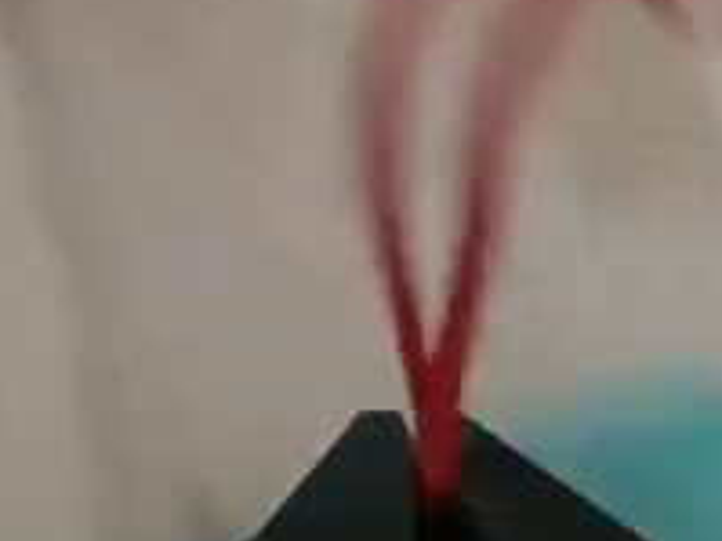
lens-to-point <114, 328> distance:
12.5 inches
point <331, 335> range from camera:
12.6 inches
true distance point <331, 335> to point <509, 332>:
1.9 inches
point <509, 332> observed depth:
12.7 inches
